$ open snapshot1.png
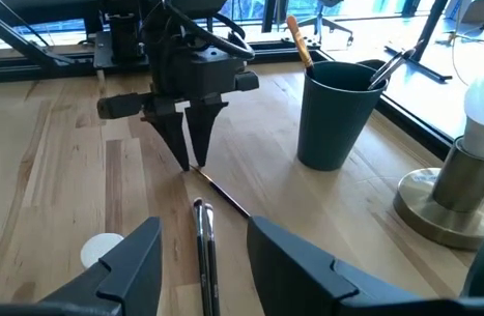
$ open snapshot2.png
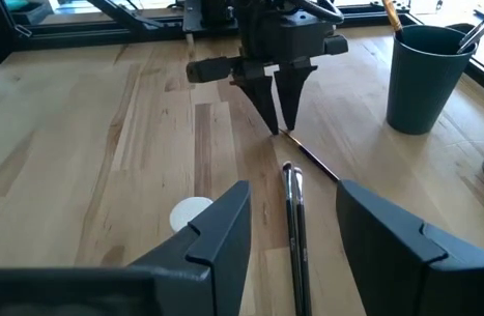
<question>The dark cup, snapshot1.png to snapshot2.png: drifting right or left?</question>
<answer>right</answer>
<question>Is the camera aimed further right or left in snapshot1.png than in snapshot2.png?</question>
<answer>right</answer>
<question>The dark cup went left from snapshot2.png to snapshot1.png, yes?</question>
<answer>yes</answer>
